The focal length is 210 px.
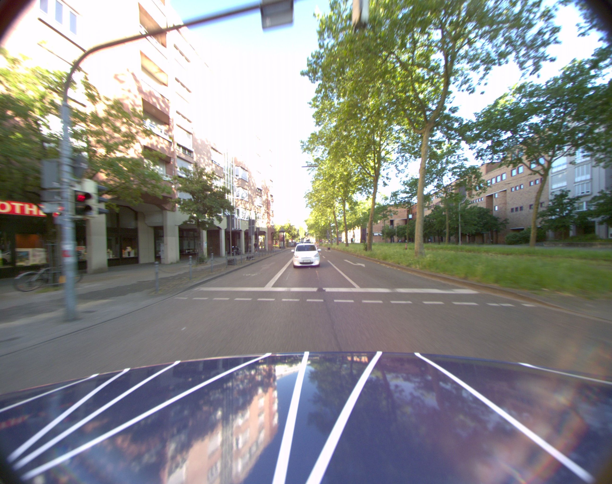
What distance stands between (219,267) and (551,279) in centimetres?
1532

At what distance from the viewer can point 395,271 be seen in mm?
10971

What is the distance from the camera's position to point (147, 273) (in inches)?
498

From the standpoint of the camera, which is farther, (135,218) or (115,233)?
(135,218)

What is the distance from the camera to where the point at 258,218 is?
33576mm

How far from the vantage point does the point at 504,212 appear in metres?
49.2

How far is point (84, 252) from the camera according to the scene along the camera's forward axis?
552 inches

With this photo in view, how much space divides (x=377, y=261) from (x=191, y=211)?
41.4 feet

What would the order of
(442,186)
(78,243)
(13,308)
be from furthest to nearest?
1. (442,186)
2. (78,243)
3. (13,308)

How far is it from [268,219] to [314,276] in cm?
2808

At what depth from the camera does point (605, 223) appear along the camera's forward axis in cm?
2554

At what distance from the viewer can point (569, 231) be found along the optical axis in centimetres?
3389

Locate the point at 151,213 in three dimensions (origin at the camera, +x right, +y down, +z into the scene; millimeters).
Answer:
(-12337, -2488, 17080)

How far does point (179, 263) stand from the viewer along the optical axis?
1776cm

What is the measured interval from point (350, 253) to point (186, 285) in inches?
705

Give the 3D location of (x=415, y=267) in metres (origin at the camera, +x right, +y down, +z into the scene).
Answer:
(5.09, 1.10, 10.14)

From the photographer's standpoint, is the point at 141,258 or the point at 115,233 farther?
the point at 141,258

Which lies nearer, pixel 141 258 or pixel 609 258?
pixel 609 258

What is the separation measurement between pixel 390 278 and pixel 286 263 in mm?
9683

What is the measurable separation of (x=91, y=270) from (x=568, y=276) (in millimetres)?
19786

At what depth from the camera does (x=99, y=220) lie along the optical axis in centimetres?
496

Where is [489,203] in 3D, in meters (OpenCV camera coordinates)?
(46.23, -10.32, 54.40)

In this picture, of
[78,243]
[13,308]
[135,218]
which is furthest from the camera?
[135,218]
